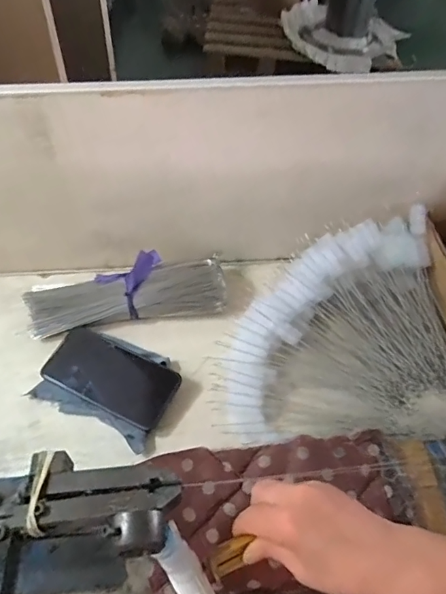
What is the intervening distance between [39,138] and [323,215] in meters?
0.389

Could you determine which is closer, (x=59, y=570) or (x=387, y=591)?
(x=387, y=591)

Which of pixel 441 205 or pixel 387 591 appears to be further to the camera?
pixel 441 205

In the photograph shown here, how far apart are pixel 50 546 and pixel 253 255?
0.448 m

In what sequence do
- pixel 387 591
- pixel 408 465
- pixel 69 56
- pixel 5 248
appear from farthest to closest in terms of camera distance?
pixel 69 56 > pixel 5 248 > pixel 408 465 > pixel 387 591

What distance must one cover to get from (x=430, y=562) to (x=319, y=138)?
1.654 feet

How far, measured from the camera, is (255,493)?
1.174 feet

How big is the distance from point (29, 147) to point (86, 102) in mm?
89

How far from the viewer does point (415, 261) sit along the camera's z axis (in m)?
0.605

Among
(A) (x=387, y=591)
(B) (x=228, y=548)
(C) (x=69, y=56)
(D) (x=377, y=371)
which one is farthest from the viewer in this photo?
(C) (x=69, y=56)

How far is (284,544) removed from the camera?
31.8 centimetres

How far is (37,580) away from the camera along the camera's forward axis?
1.292 feet

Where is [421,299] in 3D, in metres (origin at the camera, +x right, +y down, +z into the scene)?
(0.262, 0.003, 0.592)

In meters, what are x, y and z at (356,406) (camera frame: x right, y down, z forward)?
(0.160, 0.131, 0.536)

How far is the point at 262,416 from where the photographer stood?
51.8cm

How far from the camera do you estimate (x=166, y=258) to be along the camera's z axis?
2.172 ft

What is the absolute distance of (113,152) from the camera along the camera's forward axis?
53.8 cm

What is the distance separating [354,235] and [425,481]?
31.1cm

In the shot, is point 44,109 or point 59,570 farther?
point 44,109

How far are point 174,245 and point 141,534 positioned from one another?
0.423m

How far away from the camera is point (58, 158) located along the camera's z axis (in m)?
0.528

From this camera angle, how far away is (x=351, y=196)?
0.638 meters

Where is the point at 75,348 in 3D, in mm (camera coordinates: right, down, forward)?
(-185, 65, 562)
